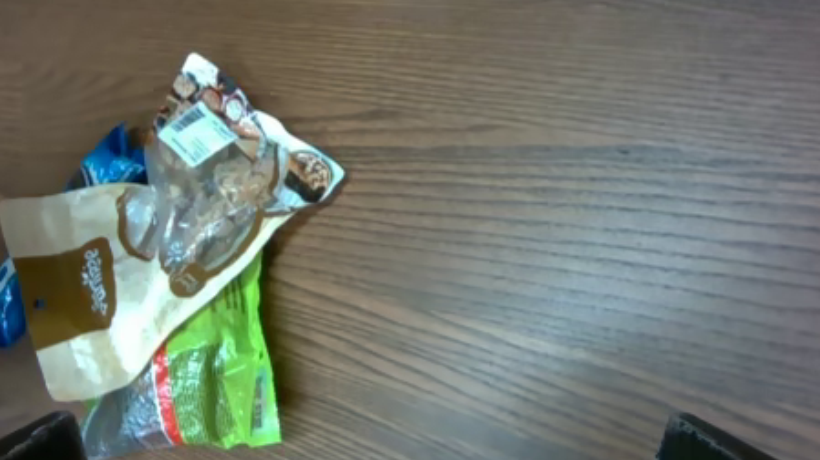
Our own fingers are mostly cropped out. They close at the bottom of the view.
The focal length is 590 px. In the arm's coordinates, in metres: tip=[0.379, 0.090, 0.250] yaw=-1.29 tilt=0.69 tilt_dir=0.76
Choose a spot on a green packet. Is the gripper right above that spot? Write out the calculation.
Green packet: at (199, 397)
Where the gripper would land: (531, 363)
Gap right in the image ≈ -0.200 m
Gap up in the image ≈ -0.025 m
Image right, in the arm's axes = (cos(yaw), sin(yaw)) = (cos(-1.29), sin(-1.29)) = (0.277, -0.961)
Image up, in the arm's axes = (-sin(yaw), cos(yaw)) = (0.961, 0.277)
Move = gap right × image right + gap up × image up = -0.200 × (0.277, -0.961) + (-0.025) × (0.961, 0.277) = (-0.079, 0.185) m
Target = tip + move = (0.379, 0.090) + (-0.079, 0.185) = (0.300, 0.275) m
Length of the move = √((-0.079)² + 0.185²) = 0.201 m
Lined up (within 0.02 m)? 0.201 ≥ 0.02, so no
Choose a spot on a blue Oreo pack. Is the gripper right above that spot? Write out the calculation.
Blue Oreo pack: at (114, 163)
Where the gripper would land: (531, 363)
Gap right in the image ≈ -0.288 m
Gap up in the image ≈ 0.137 m
Image right, in the arm's axes = (cos(yaw), sin(yaw)) = (cos(-1.29), sin(-1.29)) = (0.277, -0.961)
Image up, in the arm's axes = (-sin(yaw), cos(yaw)) = (0.961, 0.277)
Move = gap right × image right + gap up × image up = -0.288 × (0.277, -0.961) + 0.137 × (0.961, 0.277) = (0.052, 0.315) m
Target = tip + move = (0.379, 0.090) + (0.052, 0.315) = (0.431, 0.405) m
Length of the move = √(0.052² + 0.315²) = 0.319 m
Lined up (within 0.02 m)? 0.319 ≥ 0.02, so no
